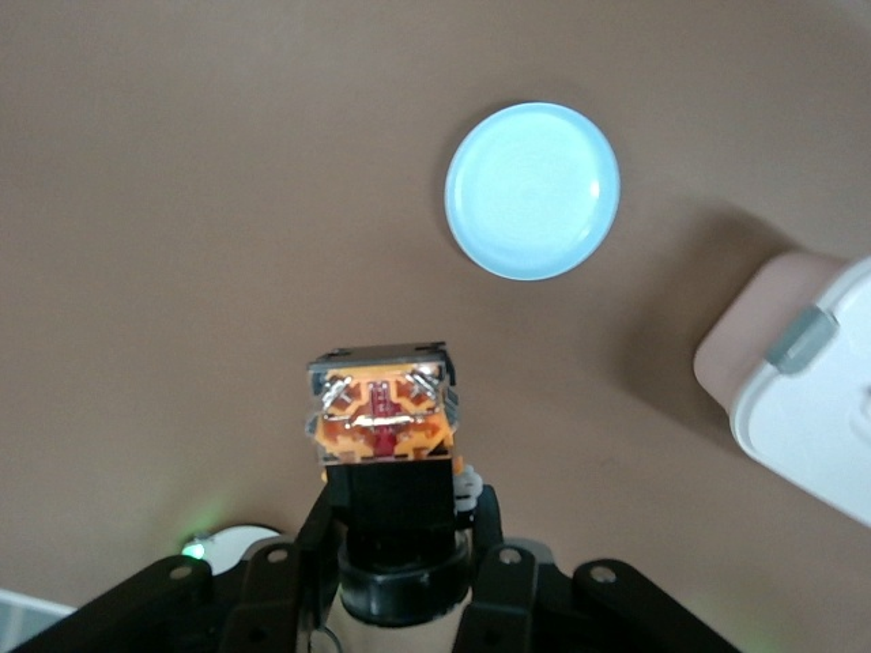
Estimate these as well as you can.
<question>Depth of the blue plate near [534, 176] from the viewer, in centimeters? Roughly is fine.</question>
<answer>57cm</answer>
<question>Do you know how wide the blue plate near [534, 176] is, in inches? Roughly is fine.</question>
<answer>7in</answer>
